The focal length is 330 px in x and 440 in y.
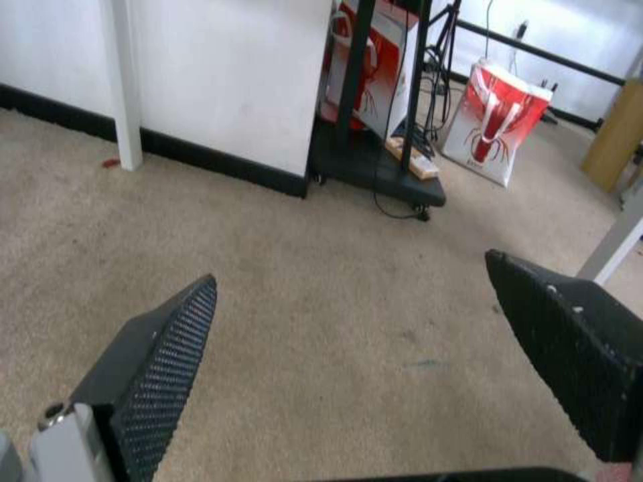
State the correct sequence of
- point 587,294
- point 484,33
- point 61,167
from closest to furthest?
1. point 587,294
2. point 61,167
3. point 484,33

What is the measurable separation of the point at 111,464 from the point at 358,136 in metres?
1.06

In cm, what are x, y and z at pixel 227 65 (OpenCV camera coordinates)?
(-22.2, -32.0, 76.0)

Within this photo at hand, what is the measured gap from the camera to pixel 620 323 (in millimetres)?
79

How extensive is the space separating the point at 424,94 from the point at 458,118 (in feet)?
2.37

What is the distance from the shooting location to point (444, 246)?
931mm

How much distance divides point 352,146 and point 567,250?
2.636 ft

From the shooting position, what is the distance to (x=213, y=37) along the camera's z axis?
28.93 inches

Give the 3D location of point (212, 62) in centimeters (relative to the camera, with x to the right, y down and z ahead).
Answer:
(-25.6, -32.4, 75.8)

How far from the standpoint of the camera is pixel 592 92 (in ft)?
8.85

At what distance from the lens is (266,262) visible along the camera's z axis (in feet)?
2.31

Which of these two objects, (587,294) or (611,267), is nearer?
(587,294)

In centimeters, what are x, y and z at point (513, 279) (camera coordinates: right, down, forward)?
(6.3, 0.8, 10.7)

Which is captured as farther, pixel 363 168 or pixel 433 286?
pixel 363 168

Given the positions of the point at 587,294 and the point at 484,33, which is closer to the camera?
the point at 587,294

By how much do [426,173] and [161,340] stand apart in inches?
39.20

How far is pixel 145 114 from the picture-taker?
2.684ft

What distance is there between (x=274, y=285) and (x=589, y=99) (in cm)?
327.5

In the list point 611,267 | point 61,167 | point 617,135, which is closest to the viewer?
point 61,167

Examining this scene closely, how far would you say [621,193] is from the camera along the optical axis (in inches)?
69.41

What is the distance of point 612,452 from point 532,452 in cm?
60.7

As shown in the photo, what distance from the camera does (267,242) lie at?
74.9 cm

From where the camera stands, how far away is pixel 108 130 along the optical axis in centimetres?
83.8
